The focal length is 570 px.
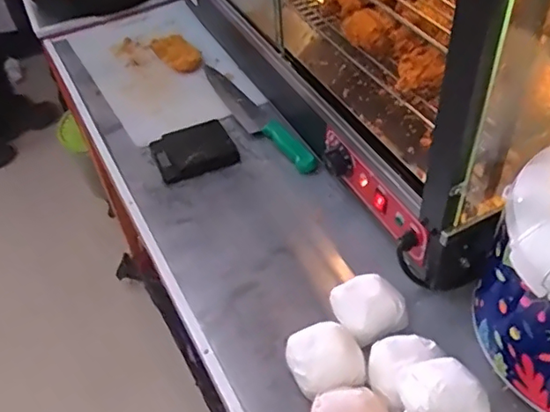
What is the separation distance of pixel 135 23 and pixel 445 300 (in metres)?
0.971

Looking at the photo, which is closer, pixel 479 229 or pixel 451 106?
pixel 451 106

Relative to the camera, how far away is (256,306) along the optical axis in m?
0.728

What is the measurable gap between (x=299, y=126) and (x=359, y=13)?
8.34 inches

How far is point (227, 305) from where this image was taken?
72.9cm

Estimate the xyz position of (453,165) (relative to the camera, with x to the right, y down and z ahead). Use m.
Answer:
(0.183, -0.041, 0.574)

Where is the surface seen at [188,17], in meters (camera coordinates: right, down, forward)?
(-0.203, -0.442, 1.314)

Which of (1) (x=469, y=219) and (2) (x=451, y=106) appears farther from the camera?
(1) (x=469, y=219)

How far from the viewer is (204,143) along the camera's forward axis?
92.3cm

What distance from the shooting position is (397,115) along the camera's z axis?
76.5cm

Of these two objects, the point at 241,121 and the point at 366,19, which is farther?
the point at 241,121

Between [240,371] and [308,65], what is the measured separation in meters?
0.474

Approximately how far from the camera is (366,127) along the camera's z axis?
0.776 m

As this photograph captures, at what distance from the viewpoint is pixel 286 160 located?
90.5cm

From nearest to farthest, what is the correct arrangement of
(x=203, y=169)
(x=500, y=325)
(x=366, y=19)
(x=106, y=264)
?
(x=500, y=325) < (x=366, y=19) < (x=203, y=169) < (x=106, y=264)

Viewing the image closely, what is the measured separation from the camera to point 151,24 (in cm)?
134.1

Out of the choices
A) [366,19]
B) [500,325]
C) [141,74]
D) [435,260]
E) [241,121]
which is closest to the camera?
[500,325]

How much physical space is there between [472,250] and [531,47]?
0.890ft

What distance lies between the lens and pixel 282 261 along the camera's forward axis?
2.474 feet

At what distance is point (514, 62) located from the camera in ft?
1.768

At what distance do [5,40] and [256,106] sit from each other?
194.0 centimetres

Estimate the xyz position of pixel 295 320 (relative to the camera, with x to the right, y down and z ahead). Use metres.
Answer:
(0.025, 0.139, 0.695)

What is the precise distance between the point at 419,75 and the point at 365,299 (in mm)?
281
